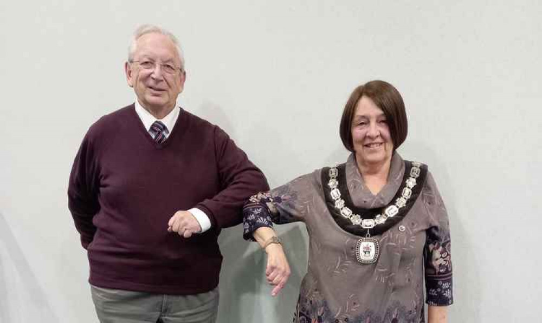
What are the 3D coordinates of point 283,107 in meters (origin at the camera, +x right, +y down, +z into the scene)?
(0.04, -0.18, 1.53)

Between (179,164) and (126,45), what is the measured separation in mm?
638

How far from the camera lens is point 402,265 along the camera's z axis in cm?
115

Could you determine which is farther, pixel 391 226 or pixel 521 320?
pixel 521 320

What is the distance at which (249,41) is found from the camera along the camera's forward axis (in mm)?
1550

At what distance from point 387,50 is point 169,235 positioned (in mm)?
861

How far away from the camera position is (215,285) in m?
1.37

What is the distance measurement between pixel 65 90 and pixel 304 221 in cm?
106

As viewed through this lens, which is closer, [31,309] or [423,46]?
[423,46]

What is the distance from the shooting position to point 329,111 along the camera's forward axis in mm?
1498

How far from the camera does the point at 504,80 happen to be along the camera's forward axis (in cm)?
136

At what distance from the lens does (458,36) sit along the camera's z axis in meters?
1.39

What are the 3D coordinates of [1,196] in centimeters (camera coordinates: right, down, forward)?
(-107, 14, 184)

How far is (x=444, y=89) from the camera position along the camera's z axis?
4.62 ft

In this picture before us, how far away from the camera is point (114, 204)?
1.28 m

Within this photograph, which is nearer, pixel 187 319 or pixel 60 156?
pixel 187 319

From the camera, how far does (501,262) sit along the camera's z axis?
1.41m

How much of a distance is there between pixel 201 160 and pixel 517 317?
1.06 metres

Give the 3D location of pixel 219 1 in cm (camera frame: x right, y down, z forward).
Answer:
(-17, -54, 157)

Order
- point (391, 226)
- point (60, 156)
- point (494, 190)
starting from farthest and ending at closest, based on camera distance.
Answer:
point (60, 156), point (494, 190), point (391, 226)

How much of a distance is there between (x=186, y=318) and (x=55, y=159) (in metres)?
0.86

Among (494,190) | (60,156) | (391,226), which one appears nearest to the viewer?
(391,226)

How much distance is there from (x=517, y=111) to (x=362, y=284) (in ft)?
2.31
